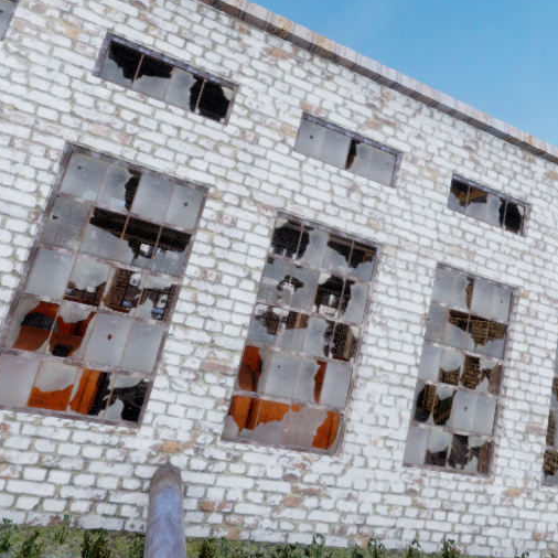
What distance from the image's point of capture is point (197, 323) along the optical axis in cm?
748

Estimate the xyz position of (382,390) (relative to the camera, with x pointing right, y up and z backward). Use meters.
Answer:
(2.47, -2.64, -8.77)

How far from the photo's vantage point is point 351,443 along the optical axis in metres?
8.50

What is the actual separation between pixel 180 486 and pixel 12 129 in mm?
7412

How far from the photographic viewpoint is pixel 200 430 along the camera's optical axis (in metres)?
7.50

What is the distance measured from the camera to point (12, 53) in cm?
642

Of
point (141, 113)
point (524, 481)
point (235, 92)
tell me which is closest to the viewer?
point (141, 113)

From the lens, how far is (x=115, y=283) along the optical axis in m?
23.0

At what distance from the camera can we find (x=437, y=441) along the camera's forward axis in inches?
513

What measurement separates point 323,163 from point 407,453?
32.6 feet

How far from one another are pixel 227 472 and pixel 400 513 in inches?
173

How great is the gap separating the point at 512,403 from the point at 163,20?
507 inches

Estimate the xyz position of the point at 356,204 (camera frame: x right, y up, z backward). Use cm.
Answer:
(191, 187, -860)

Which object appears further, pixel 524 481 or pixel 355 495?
pixel 524 481

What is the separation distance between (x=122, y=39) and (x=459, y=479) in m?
13.0

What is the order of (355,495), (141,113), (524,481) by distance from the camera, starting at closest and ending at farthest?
(141,113)
(355,495)
(524,481)

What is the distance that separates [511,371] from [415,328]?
10.8 ft

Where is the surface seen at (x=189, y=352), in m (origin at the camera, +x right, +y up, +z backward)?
(-1.86, -1.48, -7.43)

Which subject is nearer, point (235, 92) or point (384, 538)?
point (235, 92)

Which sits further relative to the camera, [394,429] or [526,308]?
[526,308]

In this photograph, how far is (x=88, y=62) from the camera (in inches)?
268

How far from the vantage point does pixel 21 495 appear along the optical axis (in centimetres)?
658

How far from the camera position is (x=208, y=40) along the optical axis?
24.7ft
